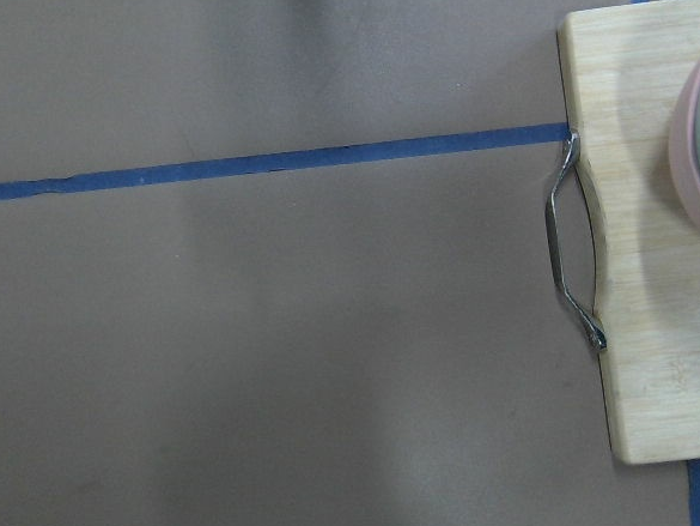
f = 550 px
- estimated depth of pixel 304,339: 0.311 m
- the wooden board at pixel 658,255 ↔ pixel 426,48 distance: 0.167 m
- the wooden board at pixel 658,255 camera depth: 0.286 m
